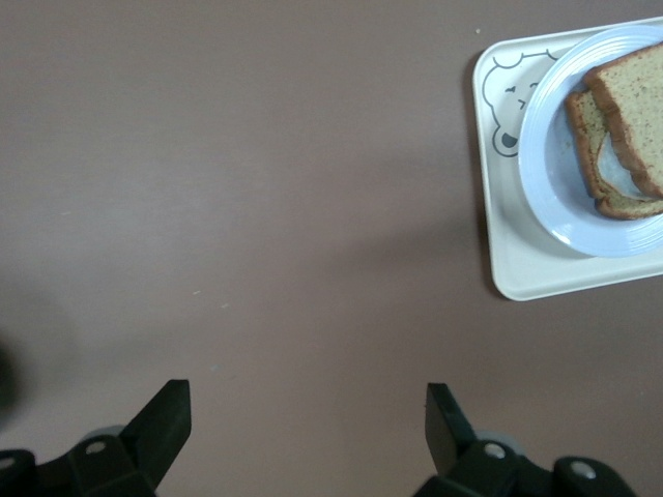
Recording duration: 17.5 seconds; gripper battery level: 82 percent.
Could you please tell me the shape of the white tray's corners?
Rounded

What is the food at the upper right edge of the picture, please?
Slices of bread

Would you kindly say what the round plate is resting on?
A white tray

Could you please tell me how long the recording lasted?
The recording lasted 17.5 seconds.

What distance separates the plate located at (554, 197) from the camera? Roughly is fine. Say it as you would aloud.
sixteen inches

